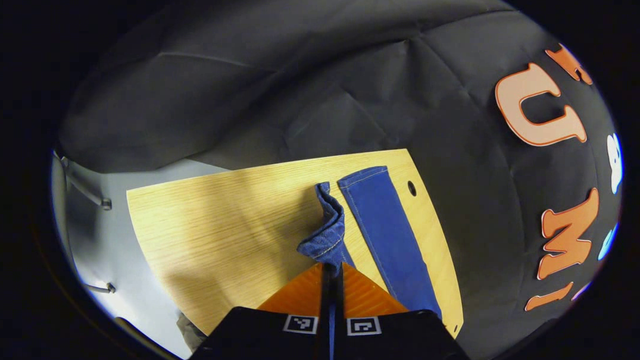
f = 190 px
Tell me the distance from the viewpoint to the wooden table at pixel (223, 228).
~192 millimetres
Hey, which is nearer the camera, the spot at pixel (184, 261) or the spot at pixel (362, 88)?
The spot at pixel (184, 261)
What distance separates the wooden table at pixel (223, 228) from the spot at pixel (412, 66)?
~731 millimetres
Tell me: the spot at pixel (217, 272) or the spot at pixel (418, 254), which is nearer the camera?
The spot at pixel (217, 272)
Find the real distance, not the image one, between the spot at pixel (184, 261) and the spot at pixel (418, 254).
~517 millimetres
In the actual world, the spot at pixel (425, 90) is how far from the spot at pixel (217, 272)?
~756 millimetres
